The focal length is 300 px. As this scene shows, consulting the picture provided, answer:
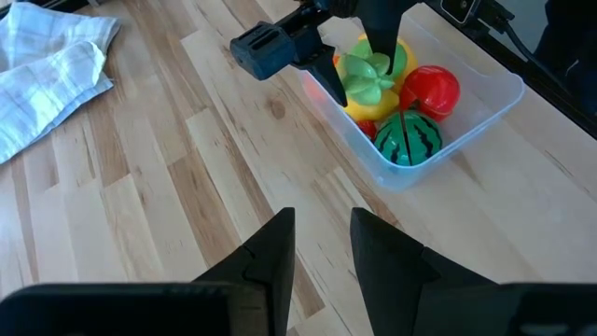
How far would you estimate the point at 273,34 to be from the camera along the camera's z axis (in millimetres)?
208

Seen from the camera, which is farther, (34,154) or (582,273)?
(34,154)

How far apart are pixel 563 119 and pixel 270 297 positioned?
387 millimetres

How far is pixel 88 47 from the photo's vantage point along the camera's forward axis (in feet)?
1.43

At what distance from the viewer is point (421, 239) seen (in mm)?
289

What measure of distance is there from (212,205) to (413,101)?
0.24m

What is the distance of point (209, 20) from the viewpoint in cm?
46.2

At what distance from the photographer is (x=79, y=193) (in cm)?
37.0

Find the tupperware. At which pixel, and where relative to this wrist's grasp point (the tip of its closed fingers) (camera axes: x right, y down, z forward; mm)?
(485,103), offset (193, -94, 221)

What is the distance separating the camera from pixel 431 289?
55 millimetres

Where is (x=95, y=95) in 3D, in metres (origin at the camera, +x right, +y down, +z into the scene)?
(-0.289, -0.106, 0.421)

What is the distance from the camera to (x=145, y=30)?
475 millimetres

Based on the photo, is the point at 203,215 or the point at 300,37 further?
the point at 203,215

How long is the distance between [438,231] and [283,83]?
251 mm

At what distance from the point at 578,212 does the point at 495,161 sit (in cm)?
8.2

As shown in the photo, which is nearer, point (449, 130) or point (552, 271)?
point (552, 271)

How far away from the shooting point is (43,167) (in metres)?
0.40

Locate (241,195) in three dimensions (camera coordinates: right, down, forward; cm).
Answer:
(-6.6, 2.7, 33.4)
